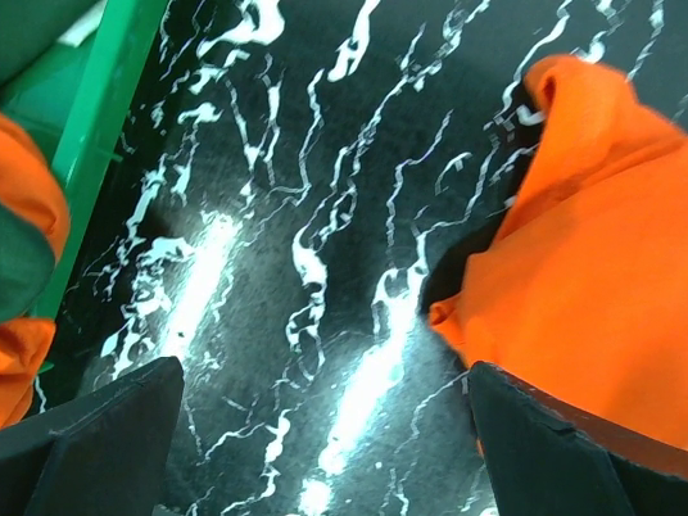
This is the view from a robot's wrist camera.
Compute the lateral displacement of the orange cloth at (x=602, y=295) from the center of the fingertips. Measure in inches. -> right by 4.6
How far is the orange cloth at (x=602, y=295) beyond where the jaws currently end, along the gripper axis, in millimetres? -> 63
